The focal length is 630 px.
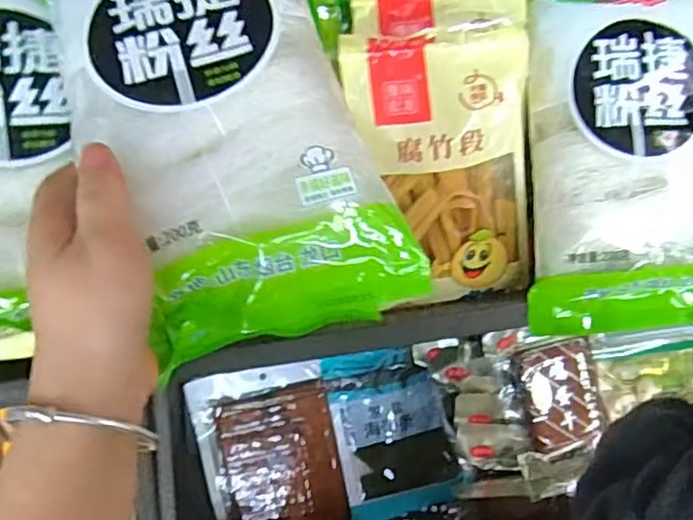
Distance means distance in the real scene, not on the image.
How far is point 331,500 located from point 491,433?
0.20 m

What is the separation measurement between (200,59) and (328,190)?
0.10m

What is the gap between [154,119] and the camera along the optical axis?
1.041 ft

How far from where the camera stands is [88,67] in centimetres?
33.1

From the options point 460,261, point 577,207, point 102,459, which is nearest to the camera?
point 102,459

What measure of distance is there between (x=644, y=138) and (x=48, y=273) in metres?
0.35

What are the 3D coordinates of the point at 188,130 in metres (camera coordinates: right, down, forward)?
(-0.075, -0.061, 0.314)

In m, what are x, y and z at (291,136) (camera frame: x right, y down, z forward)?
(-0.026, -0.059, 0.311)

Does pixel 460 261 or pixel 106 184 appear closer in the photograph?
pixel 106 184

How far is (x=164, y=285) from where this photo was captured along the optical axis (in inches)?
11.78

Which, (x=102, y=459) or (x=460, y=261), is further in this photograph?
(x=460, y=261)

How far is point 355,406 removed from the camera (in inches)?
26.88

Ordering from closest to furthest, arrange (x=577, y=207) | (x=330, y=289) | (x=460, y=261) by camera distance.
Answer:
(x=330, y=289), (x=577, y=207), (x=460, y=261)

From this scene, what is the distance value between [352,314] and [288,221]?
0.435ft

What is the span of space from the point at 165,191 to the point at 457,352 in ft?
1.27

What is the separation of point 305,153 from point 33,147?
0.591ft

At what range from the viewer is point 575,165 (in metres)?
0.41

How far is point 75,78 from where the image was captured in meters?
0.33

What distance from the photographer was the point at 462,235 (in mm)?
459

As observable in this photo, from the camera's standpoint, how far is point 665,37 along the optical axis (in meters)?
0.41

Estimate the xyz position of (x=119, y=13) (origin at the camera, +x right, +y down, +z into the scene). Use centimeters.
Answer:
(-11.4, -12.5, 34.1)

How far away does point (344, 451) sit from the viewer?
0.68m

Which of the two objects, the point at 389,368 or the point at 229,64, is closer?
the point at 229,64
